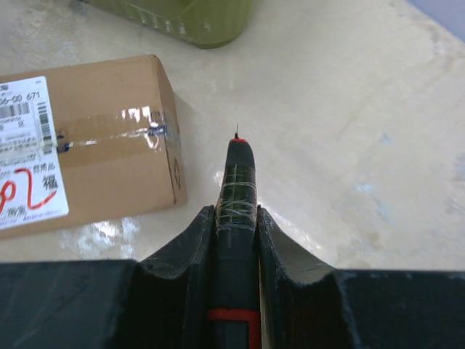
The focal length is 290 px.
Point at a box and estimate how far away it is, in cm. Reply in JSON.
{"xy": [91, 152], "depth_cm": 25.7}
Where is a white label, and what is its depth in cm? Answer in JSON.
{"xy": [33, 195], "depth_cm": 25.1}
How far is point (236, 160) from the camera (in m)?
0.157
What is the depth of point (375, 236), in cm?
35.9
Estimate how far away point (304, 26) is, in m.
0.377
